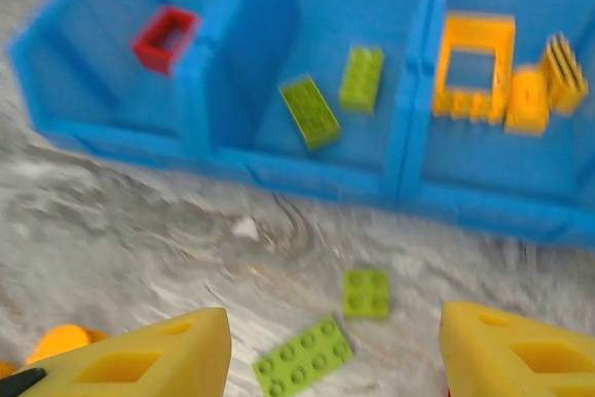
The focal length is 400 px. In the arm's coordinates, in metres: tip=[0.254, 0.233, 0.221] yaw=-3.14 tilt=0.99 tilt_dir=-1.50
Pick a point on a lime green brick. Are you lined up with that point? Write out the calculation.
Lime green brick: pixel (366, 286)
Spot straight below the gripper: (366, 383)
Offset right in the picture ≈ 0.004 m
Offset up in the picture ≈ 0.059 m
Picture right, in the arm's axes = (cos(yaw), sin(yaw)) = (cos(-3.14), sin(-3.14)) = (-1.000, -0.002)
Picture up, in the arm's axes = (-sin(yaw), cos(yaw)) = (0.002, -1.000)
Move = offset right × picture right + offset up × picture up = 0.004 × (-1.000, -0.002) + 0.059 × (0.002, -1.000) = (-0.004, -0.059) m
New position = tip + move = (0.254, 0.233) + (-0.004, -0.059) = (0.250, 0.174) m
Distance to move = √((-0.004)² + (-0.059)²) = 0.059 m
Lined up (within 0.02 m)? 0.059 ≥ 0.02, so no
